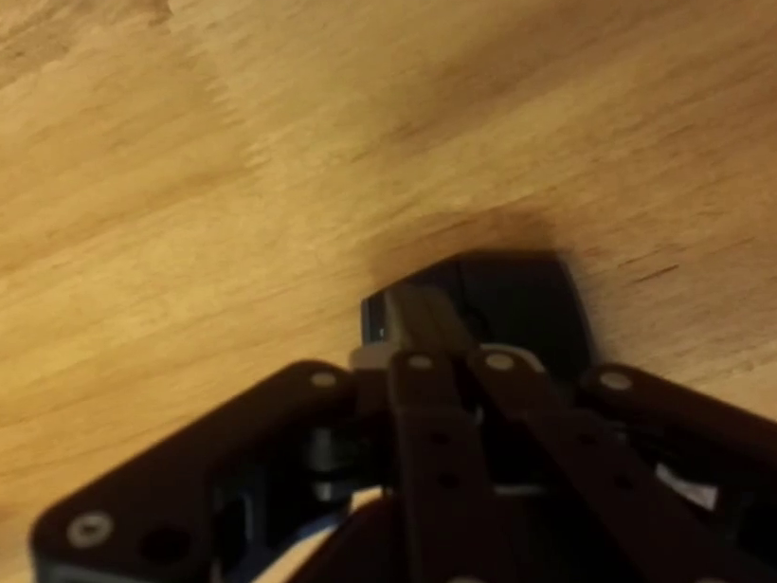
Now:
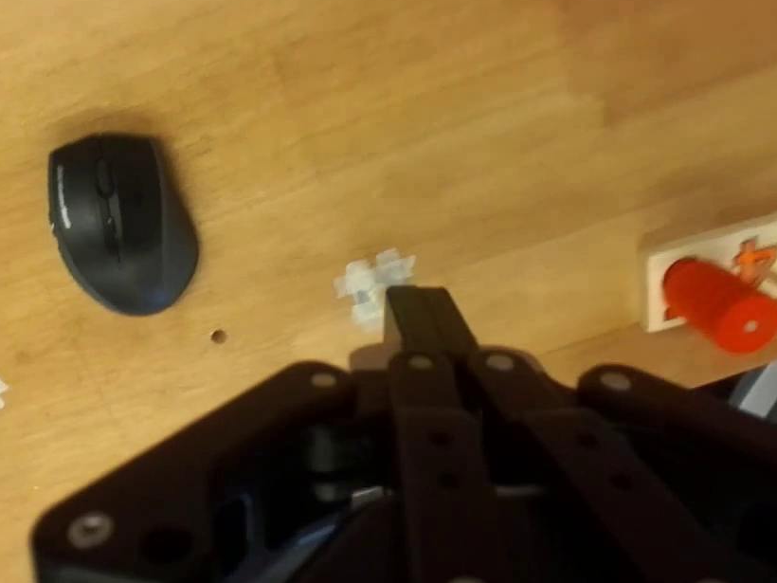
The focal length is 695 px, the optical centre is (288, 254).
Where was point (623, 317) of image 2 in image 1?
out of view
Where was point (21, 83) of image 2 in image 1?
[307, 180]
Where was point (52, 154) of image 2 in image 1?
[367, 298]
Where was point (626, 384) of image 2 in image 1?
on the gripper
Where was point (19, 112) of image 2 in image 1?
[305, 229]
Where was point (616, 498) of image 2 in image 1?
on the gripper
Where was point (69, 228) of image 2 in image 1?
hidden
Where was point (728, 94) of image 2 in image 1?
out of view
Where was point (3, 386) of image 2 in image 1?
out of view
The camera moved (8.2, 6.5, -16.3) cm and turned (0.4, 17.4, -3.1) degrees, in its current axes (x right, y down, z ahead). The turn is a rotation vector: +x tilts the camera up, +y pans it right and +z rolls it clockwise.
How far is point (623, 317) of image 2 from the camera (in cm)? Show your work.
Same point in image 1: out of view, so can't triangulate
Estimated depth ≈ 44.1 cm
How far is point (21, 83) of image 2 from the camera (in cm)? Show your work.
Same point in image 1: (307, 180)
Lens distortion: small
With the camera's turn undone = (307, 180) rotated by (-0.4, -17.4, 3.1) degrees = (95, 177)
Parallax in y = 177 - 83 = 94 px
Pixels from centre = 177 - 254 = -77 px
Depth = (focal length × move down - pixels from centre × move ahead) / parallax = (695 × 6.5 - (-77) × (-16.3)) / 94 = (4517.5 - 1255.1) / 94 = 3262.4 / 94 = 34.7 cm
